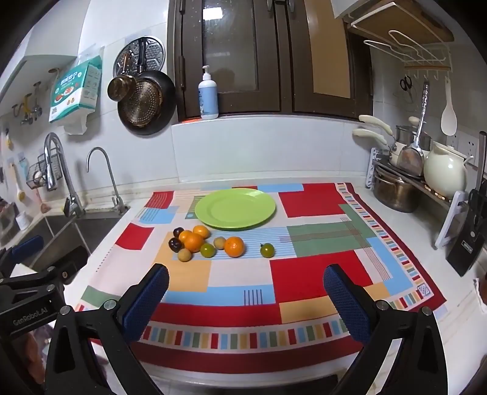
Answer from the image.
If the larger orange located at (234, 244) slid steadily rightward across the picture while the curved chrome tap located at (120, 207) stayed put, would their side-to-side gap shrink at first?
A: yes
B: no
B
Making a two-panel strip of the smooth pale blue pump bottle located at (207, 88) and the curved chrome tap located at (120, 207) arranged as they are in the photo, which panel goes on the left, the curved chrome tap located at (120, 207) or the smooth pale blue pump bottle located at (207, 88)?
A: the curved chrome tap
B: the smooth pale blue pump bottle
A
